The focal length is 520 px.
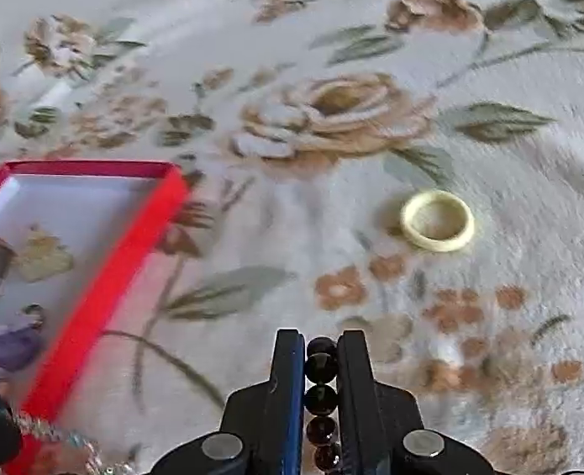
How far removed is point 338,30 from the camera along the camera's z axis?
42.3 cm

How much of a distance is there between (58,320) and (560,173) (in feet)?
1.002

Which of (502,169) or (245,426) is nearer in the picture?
(245,426)

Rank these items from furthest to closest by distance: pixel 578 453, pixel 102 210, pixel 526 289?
1. pixel 102 210
2. pixel 526 289
3. pixel 578 453

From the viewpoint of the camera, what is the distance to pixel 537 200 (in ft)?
0.779

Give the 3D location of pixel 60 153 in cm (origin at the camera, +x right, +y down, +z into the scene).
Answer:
(-22.5, -7.9, 46.0)

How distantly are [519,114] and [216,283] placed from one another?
20.4cm

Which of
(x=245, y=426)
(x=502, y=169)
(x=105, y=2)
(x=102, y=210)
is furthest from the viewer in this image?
(x=105, y=2)

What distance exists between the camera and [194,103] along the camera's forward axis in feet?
1.377

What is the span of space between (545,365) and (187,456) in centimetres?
16.0

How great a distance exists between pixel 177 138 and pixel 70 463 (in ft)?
0.842

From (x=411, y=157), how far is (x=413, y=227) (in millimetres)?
54

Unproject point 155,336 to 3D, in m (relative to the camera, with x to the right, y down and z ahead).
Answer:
(-0.073, 0.054, 0.269)

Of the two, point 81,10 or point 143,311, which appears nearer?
point 143,311

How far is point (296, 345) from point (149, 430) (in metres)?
0.149

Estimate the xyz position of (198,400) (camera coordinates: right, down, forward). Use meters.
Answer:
(-0.044, 0.076, 0.232)

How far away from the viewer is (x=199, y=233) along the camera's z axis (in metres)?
0.318

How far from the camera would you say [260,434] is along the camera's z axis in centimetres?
8.6

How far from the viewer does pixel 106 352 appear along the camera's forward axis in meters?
0.271

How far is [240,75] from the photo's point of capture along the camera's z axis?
1.393ft

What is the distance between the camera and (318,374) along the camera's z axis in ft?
0.371

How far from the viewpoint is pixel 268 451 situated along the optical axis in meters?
0.081

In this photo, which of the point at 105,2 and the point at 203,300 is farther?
the point at 105,2
